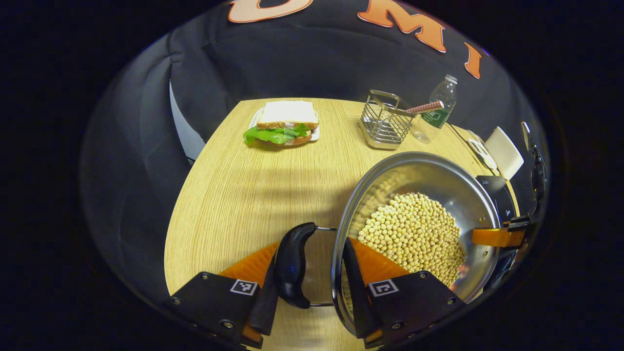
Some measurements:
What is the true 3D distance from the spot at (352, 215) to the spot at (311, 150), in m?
Approximately 0.17 m.
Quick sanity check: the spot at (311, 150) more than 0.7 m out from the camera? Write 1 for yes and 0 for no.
0
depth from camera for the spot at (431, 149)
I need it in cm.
Approximately 30 cm.
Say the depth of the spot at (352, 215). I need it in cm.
Approximately 14 cm.
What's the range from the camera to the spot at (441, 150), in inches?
Approximately 12 in.
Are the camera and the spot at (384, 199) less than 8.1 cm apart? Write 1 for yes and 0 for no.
0
